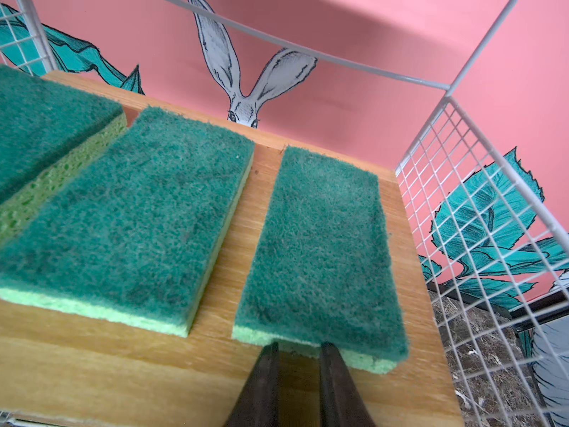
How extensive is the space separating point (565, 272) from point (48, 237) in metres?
0.69

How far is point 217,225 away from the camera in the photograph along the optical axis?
115mm

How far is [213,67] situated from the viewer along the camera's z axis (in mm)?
344

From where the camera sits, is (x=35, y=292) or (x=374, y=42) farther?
(x=374, y=42)

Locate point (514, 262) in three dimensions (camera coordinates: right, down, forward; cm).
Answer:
(43.4, 8.5, 42.4)

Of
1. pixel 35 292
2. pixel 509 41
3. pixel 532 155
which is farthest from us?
pixel 532 155

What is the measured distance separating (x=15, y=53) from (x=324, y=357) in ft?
1.96

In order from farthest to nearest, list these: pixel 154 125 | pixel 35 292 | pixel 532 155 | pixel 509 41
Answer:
pixel 532 155 > pixel 509 41 > pixel 154 125 > pixel 35 292

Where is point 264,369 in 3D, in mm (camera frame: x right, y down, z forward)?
(-6, 47, 77)

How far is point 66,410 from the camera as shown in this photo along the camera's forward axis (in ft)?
0.27

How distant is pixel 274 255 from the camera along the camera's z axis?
0.349 ft

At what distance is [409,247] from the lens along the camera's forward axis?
158 mm

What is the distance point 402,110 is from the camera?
322mm

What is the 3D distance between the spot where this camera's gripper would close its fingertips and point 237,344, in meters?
0.03

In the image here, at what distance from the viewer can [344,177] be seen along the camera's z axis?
153mm

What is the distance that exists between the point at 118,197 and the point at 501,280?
2.089 feet

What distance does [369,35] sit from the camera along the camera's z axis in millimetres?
280

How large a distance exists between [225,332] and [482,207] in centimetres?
44.6

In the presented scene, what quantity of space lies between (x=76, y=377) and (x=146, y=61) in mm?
394

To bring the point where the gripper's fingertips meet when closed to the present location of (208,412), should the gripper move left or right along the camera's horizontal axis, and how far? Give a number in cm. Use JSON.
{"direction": "left", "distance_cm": 3.1}

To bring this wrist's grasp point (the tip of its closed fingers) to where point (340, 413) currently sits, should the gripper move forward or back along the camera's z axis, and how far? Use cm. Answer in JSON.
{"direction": "back", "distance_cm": 3.4}

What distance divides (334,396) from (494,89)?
37.3 centimetres

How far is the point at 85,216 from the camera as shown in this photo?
4.05 inches

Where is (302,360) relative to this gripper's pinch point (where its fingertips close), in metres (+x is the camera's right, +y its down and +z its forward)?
(0.004, 0.006, 0.009)

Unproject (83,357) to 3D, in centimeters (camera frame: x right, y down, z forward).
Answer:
(-7.3, 4.9, 9.0)

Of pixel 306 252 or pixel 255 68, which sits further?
pixel 255 68

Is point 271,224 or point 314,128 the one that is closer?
point 271,224
